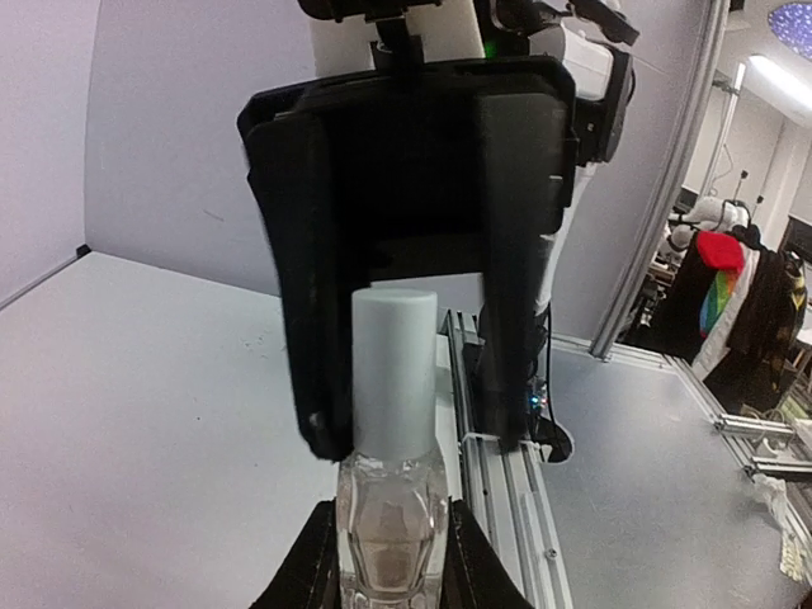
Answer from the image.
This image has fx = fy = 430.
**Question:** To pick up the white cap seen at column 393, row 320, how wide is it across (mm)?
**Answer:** 14

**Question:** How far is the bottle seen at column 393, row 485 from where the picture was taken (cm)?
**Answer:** 7.3

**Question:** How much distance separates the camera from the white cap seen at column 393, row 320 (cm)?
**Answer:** 7.2

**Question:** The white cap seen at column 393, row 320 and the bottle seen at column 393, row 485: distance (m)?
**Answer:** 0.030

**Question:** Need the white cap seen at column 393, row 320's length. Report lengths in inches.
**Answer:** 1.2

